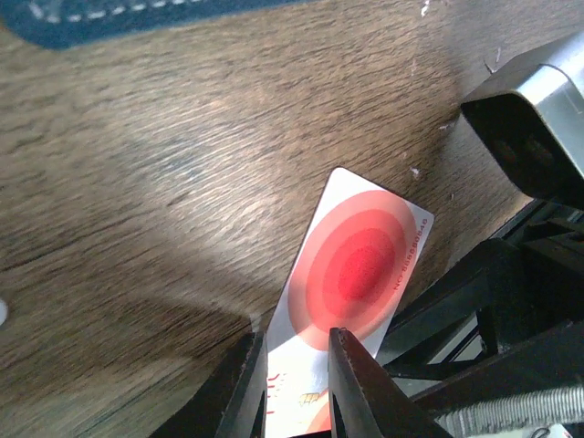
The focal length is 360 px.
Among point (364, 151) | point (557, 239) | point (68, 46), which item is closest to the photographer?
point (68, 46)

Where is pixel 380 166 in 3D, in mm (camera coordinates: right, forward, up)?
(25, 105, 16)

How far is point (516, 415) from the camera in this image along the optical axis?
0.083 meters

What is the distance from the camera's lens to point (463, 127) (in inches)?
4.98

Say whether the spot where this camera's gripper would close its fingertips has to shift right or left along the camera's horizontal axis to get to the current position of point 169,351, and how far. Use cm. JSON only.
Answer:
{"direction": "left", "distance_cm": 2.9}

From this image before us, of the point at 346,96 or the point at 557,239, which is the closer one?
the point at 346,96

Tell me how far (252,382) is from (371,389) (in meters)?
0.028

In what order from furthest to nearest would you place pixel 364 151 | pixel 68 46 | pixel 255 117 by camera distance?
pixel 364 151 > pixel 255 117 > pixel 68 46

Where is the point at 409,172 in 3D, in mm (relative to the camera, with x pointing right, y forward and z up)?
(37, 115, 16)

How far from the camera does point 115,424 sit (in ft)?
0.254

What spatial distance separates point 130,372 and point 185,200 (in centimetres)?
3.9

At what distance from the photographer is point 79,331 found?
0.066 metres

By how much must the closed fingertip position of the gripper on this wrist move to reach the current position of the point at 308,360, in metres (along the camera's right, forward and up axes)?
(0.004, 0.018, -0.009)

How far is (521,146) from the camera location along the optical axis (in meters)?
0.109

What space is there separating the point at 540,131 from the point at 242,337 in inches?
3.81

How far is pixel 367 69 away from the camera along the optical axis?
3.54 inches

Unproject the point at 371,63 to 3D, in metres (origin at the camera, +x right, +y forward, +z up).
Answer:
(0.019, 0.090, 0.040)

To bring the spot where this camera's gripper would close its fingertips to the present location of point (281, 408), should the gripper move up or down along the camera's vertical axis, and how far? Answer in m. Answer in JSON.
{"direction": "down", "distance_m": 0.024}

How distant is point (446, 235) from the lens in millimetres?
145

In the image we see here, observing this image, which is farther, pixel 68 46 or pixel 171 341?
pixel 171 341

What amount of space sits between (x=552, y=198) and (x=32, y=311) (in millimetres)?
141

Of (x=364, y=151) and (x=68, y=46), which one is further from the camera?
(x=364, y=151)

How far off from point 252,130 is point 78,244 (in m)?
0.039

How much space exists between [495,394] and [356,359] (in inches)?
1.55

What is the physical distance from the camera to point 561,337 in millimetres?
87

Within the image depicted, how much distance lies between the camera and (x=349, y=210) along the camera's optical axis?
4.03 inches

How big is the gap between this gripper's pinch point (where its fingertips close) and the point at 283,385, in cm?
2.1
